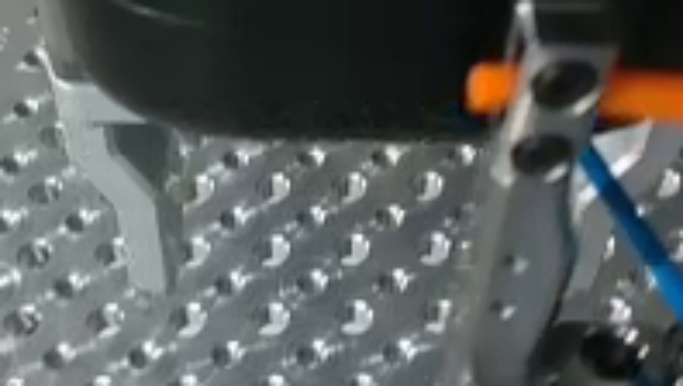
How far back from the lens is the spot at pixel (15, 112)?
1. 120.6 centimeters
2. 59.2 centimeters
3. 29.0 centimeters
Answer: 3
How much distance separates the camera from the post @ (529, 249)?
1. 8.0 centimeters
2. 3.7 centimeters
Answer: 1
How far is the spot at pixel (626, 305) from where the picture was taken?
1. 44.2 centimeters
2. 25.2 centimeters
Answer: 2
farther from camera: the spot at pixel (553, 346) or the spot at pixel (174, 384)?
1. the spot at pixel (174, 384)
2. the spot at pixel (553, 346)
Answer: 1
